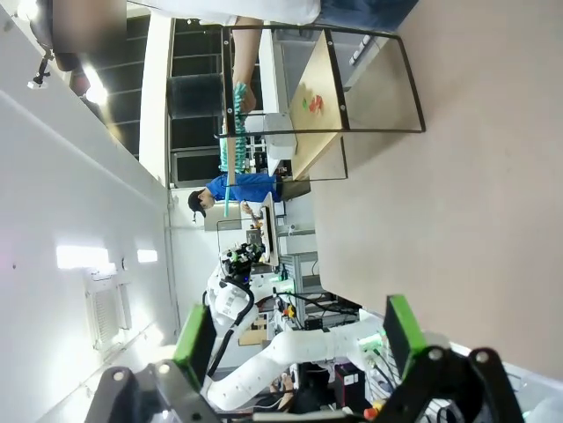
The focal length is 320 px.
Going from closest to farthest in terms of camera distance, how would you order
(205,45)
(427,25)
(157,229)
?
(427,25)
(157,229)
(205,45)

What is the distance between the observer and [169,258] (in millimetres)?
5502

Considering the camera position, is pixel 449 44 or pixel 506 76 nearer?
pixel 506 76

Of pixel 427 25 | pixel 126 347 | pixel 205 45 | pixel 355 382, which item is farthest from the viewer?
pixel 205 45

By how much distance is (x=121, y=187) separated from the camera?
3648 mm

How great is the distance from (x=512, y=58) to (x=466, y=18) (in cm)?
11.0

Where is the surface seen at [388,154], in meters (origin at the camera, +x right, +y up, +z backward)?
(0.229, 0.137, -0.647)

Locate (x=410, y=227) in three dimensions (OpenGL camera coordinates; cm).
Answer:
(25.2, -1.9, -58.6)

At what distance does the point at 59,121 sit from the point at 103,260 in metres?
1.50

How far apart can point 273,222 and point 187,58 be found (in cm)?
477.9

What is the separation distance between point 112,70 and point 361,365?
6538mm

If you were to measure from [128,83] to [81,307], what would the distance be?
4.68 m

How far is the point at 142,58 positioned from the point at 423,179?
6.38 m

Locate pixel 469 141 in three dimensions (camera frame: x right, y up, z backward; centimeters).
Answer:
(27.3, 11.1, -39.5)

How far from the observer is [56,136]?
6.793 ft

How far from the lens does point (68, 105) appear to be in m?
2.19

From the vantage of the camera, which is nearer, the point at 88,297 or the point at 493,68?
the point at 493,68

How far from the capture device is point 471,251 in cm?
41.5

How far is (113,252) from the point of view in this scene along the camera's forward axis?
3208 millimetres

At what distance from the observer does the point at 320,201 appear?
118.6cm

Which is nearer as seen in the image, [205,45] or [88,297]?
[88,297]

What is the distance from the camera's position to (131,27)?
5.13m

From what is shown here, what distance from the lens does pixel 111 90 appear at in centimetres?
521.0
